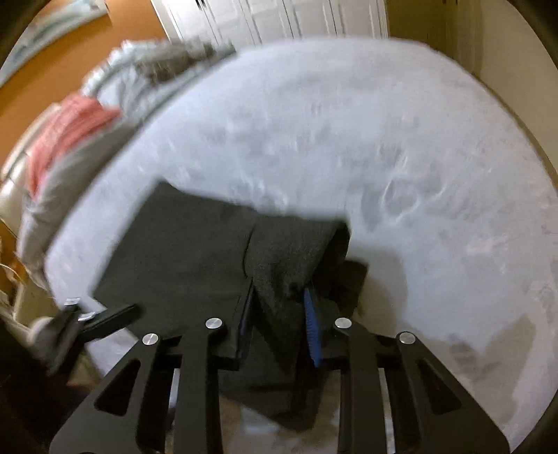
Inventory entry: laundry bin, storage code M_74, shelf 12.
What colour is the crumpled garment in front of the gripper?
The crumpled garment is black.
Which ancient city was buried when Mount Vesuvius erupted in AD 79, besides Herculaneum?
Pompeii
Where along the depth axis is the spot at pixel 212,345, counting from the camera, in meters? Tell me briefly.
In camera coordinates, the spot at pixel 212,345 has a depth of 0.066 m.
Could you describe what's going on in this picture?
A dark gripper with white dots on its fingers is reaching towards a crumpled piece of fabric on a broad, pale, cloth-covered surface. More fabric is piled off to the left, and light-coloured panels stand in the background.
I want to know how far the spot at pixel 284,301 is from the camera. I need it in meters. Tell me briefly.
The distance between the lens and the spot at pixel 284,301 is 0.117 m.
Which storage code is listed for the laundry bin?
The laundry bin's storage code is M_74.
